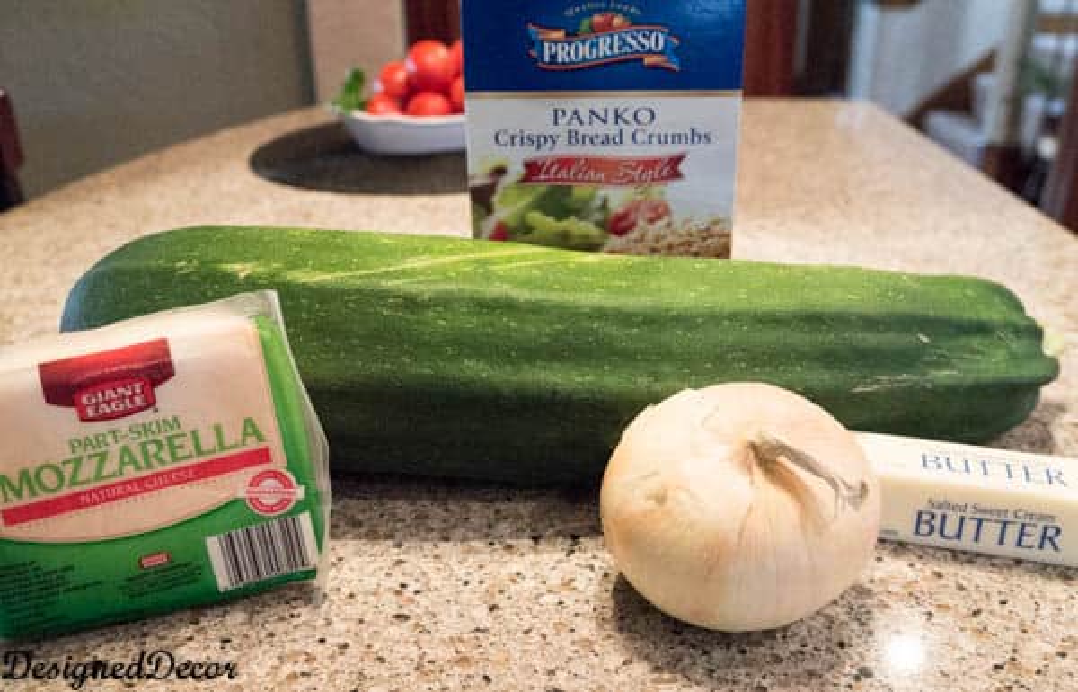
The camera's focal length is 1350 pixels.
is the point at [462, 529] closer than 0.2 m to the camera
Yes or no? no
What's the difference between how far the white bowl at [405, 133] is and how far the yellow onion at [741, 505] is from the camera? about 0.509 m
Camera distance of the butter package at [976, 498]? about 0.487 m
